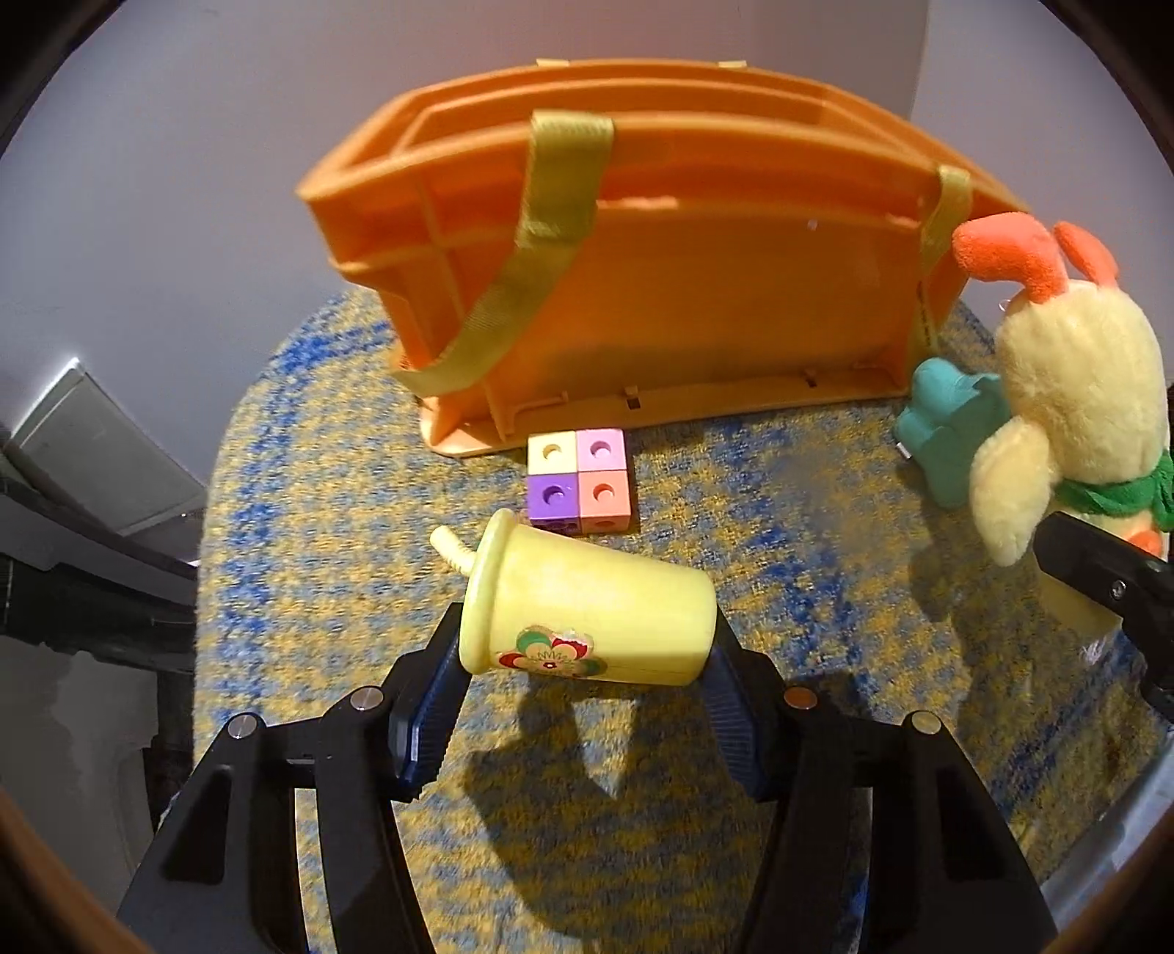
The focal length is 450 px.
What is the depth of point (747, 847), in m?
0.118
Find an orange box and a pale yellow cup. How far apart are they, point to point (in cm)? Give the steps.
Orange box: pixel (756, 263), depth ≈ 13.9 cm
Pale yellow cup: pixel (552, 604), depth ≈ 9.5 cm
Offset across the image ≈ 12.6 cm
Depth offset = 13.9 − 9.5 = 4.4 cm
Distance = √(offset across the image² + depth offset²) = √(12.6² + 4.4²) = 13.3 cm
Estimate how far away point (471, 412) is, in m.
0.199
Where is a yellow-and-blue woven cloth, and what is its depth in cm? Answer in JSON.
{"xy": [585, 816], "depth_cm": 12.9}
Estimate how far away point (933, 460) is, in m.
0.160
